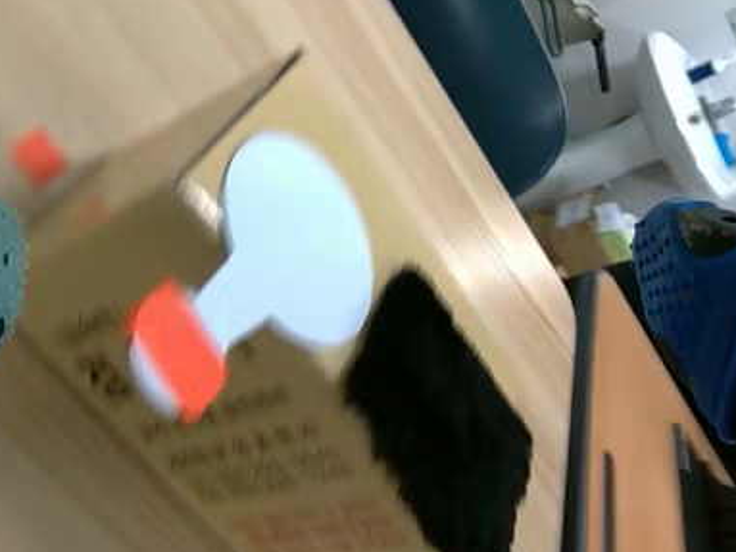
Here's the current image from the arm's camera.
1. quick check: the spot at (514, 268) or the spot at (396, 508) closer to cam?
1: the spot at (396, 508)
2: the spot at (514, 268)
1
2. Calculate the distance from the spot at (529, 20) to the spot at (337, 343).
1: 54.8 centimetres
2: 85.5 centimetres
1
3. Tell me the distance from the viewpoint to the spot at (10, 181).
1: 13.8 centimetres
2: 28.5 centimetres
2
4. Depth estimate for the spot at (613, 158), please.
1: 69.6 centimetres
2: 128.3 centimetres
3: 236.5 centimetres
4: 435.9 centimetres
3
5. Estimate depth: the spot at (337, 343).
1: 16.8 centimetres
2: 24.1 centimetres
2
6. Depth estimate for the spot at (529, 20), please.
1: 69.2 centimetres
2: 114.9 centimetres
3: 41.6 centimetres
1
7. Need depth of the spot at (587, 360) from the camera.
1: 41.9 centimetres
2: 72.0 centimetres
2
